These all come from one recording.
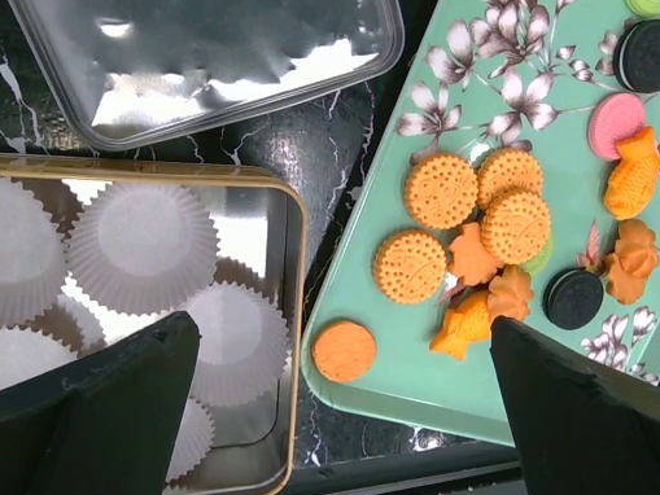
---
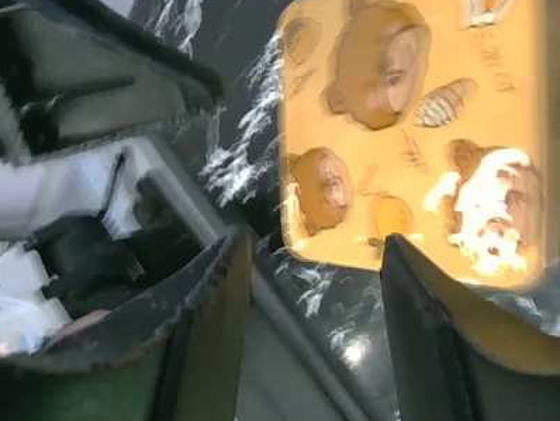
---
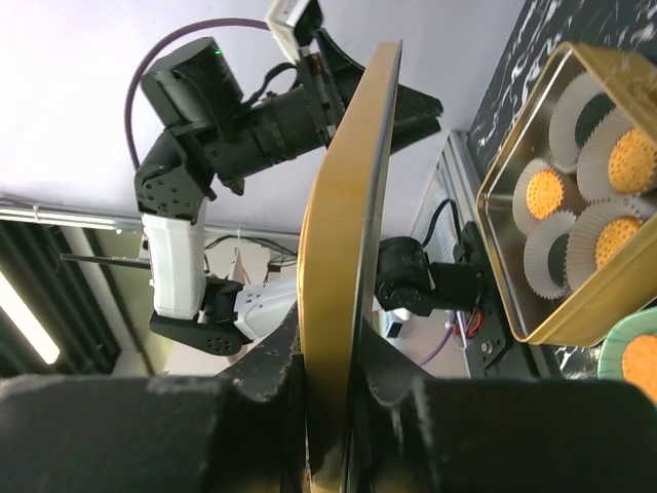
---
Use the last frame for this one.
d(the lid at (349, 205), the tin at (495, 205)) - 40.3 cm
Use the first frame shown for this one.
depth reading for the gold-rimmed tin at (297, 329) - 26.6 cm
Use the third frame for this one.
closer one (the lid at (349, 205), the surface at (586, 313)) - the lid at (349, 205)
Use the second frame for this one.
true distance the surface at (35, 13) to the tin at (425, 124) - 20.7 cm
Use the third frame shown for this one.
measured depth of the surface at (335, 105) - 32.1 cm
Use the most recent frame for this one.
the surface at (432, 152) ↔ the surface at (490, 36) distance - 21.4 cm
